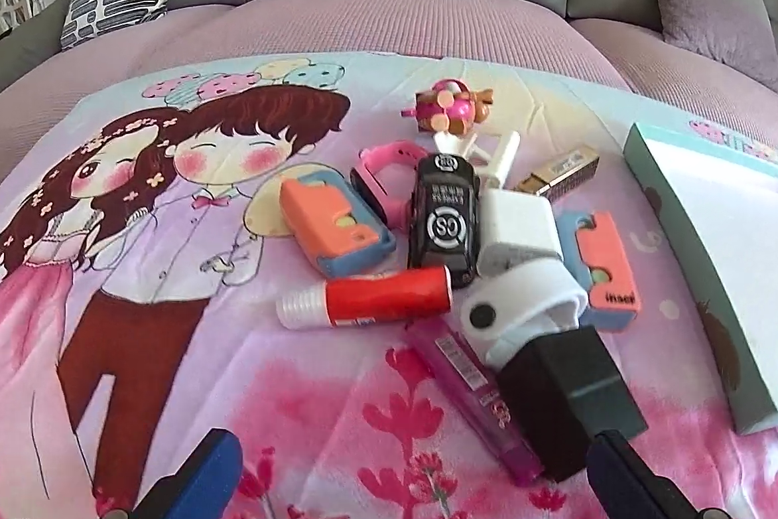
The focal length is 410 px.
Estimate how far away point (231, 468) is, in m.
0.096
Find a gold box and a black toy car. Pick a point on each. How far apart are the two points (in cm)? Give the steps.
Gold box: at (560, 172), depth ~ 22.9 cm
Black toy car: at (444, 216), depth ~ 18.2 cm
Gap in the image plane ~ 8.8 cm
Depth gap = 22.9 - 18.2 = 4.7 cm
Total distance = sqrt(gap in the image plane**2 + depth gap**2) = sqrt(8.8**2 + 4.7**2) = 10.0 cm
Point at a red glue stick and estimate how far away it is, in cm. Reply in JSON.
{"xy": [375, 298], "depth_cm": 16.6}
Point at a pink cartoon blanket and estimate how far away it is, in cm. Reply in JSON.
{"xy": [215, 391], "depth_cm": 15.6}
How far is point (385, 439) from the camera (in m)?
0.151
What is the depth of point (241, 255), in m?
0.201
